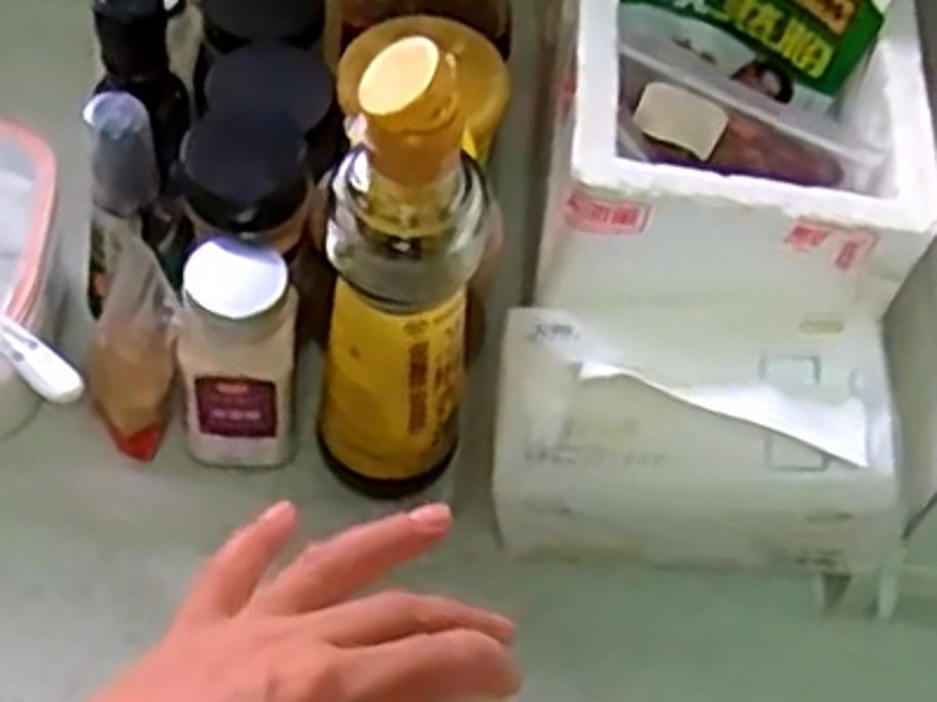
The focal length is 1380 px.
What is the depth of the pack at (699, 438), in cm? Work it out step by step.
Edge pixels: (495, 422), (895, 446)
True size ≈ 17.6 cm
Size in pixels = √((895 − 495)² + (446 − 422)²) = 401 px
Distance = focal length × true size ÷ size in pixels = 1380 × 17.6 ÷ 401 = 60.6 cm
